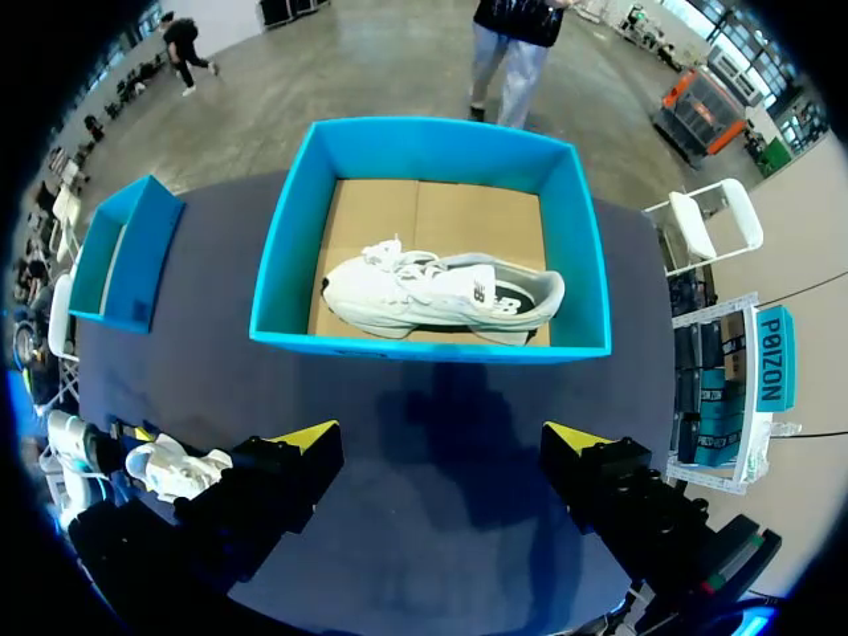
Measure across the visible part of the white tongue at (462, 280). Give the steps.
Physical size ~ 6.1 cm
Edge pixels: (439, 274), (494, 288)
Size in pixels = sqrt((494 - 439)**2 + (288 - 274)**2) = 57 px
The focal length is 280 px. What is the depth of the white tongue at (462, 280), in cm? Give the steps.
Distance from the camera = focal length * physical size / size in pixels = 280 * 6.1 / 57 = 30.0 cm
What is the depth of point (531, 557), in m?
0.331
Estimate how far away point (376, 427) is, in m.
0.355
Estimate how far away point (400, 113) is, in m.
1.403
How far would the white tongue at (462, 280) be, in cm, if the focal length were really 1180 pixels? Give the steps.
Distance from the camera = focal length * physical size / size in pixels = 1180 * 6.1 / 57 = 126.3 cm
